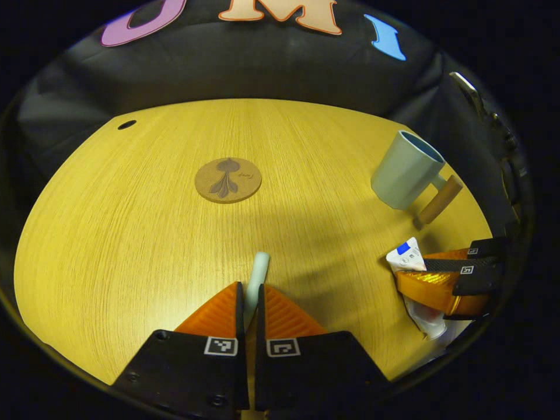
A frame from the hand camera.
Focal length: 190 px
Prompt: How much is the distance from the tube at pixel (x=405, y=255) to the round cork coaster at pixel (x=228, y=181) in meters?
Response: 0.21 m

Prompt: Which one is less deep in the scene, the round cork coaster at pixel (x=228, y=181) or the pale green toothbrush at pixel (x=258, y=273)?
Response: the pale green toothbrush

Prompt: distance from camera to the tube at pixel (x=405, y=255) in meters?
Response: 0.15 m

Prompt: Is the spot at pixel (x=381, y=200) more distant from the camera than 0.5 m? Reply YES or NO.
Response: NO

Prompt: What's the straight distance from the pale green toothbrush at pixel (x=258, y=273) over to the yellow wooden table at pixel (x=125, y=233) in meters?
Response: 0.15 m

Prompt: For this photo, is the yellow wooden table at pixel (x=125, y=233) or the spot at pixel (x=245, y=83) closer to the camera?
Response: the yellow wooden table at pixel (x=125, y=233)

